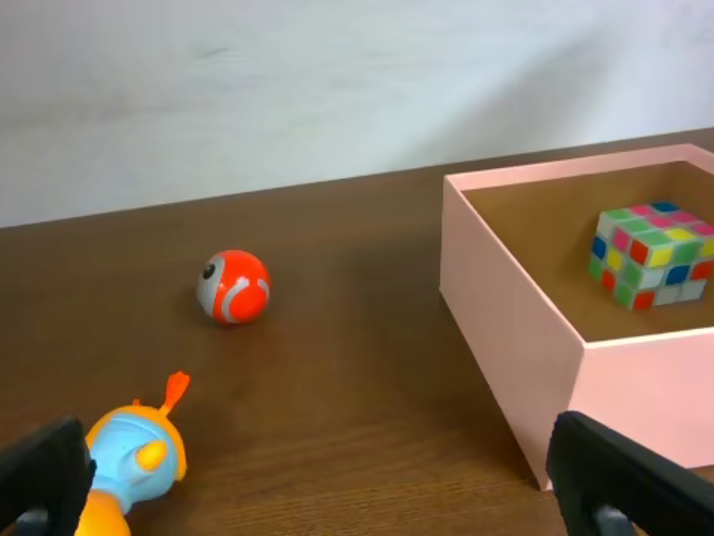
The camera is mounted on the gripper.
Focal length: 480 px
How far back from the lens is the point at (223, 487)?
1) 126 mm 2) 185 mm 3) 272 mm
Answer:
3
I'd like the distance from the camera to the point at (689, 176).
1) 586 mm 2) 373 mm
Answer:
2
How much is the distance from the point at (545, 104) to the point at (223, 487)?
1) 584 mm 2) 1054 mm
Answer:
1
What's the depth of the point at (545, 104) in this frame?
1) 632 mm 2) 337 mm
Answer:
1
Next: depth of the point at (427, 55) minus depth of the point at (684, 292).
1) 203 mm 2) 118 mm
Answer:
1
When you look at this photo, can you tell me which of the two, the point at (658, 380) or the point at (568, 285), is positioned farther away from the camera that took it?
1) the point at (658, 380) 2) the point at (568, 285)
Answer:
2
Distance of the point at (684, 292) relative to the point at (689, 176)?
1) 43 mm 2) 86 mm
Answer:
2
